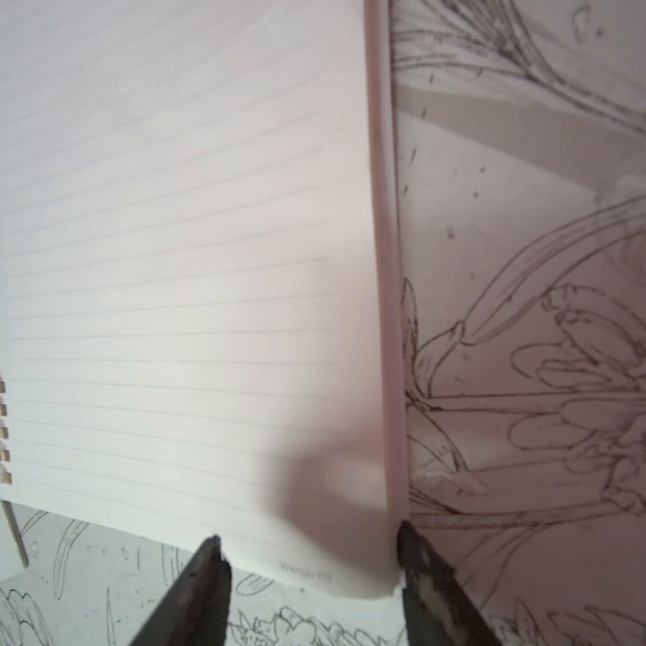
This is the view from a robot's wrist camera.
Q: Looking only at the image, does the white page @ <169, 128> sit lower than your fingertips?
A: no
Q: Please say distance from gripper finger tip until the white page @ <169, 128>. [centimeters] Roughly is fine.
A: 12 centimetres
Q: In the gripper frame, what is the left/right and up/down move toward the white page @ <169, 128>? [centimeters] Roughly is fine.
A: 4 centimetres left; 9 centimetres up
